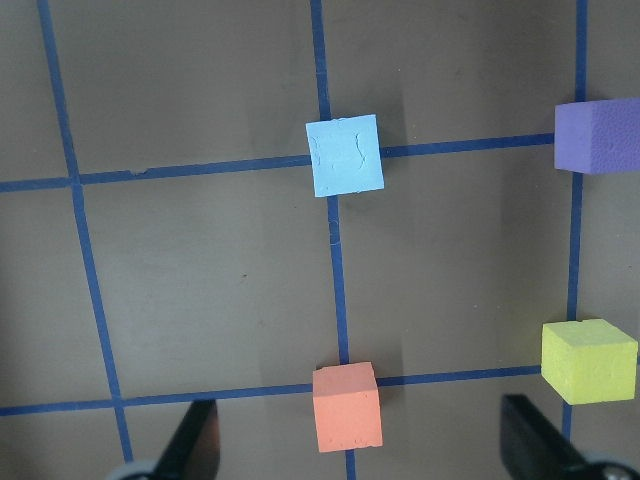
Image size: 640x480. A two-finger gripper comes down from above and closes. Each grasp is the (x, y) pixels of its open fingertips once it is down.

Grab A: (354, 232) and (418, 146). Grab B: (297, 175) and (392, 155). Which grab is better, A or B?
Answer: B

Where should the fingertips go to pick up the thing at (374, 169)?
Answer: [[299, 161], [388, 148]]

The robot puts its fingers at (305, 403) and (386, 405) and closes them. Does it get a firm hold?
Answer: Yes

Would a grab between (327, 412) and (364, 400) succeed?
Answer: No

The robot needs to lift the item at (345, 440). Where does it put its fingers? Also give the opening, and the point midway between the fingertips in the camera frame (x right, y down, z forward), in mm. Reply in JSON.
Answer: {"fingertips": [[305, 408], [387, 399]], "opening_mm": 81, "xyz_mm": [24, 163, 463]}

